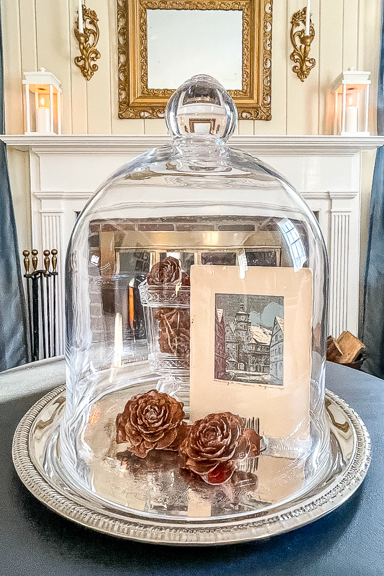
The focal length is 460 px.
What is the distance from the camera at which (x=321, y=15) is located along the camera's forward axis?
2113mm

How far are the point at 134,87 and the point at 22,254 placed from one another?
93cm

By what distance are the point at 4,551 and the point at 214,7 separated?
2260 mm

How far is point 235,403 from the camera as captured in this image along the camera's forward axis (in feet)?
1.48

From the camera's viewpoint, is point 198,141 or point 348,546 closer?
point 348,546

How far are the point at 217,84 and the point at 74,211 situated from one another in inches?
68.8

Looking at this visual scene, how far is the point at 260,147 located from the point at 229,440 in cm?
185

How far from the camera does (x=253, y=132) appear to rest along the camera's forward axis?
214cm

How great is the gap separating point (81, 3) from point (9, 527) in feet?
7.36

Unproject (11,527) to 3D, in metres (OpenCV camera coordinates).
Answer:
(-0.13, 0.17, 0.32)

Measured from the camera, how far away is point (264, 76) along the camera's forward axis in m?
2.10

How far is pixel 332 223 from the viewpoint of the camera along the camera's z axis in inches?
83.8

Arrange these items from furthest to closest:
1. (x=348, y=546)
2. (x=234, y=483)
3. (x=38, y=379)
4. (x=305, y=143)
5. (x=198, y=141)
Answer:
1. (x=305, y=143)
2. (x=38, y=379)
3. (x=198, y=141)
4. (x=234, y=483)
5. (x=348, y=546)

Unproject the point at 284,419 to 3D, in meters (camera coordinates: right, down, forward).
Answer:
(0.09, 0.13, 0.44)

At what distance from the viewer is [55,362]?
30.8 inches

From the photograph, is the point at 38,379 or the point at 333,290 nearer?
the point at 38,379

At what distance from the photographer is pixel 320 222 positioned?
2145 millimetres

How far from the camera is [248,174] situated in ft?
1.64

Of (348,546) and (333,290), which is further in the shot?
(333,290)

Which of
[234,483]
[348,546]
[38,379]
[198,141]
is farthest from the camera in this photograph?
[38,379]

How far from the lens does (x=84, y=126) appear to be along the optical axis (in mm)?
2137

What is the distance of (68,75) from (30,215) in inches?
26.2

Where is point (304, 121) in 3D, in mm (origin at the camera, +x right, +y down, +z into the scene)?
(525, -778, 2146)
